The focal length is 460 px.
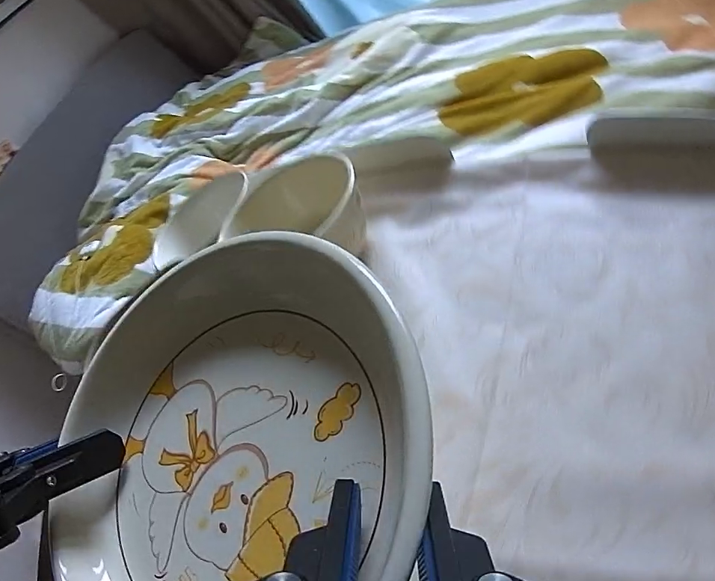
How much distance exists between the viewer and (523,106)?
1.996 feet

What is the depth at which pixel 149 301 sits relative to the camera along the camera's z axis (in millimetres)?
181

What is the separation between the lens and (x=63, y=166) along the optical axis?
40.95 inches

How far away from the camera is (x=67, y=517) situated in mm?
152

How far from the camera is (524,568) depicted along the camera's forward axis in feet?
0.520

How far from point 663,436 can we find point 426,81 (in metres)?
0.758

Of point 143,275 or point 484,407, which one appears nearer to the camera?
point 484,407

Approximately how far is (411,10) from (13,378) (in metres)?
1.342

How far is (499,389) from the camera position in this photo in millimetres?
215

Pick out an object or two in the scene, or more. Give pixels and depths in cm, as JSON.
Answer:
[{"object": "bench", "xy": [644, 394], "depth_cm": 17.6}]

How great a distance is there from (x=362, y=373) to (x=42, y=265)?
45.15 inches

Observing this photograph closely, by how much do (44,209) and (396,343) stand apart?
1222 mm

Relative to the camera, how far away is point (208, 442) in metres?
0.158

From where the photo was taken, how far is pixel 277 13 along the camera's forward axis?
51.96 inches

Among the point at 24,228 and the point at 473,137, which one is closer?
the point at 473,137

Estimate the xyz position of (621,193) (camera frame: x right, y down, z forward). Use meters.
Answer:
(0.157, -0.066, 0.243)

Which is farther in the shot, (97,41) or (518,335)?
(97,41)

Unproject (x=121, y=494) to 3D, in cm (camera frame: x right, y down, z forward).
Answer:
(-10.6, 8.4, 16.9)
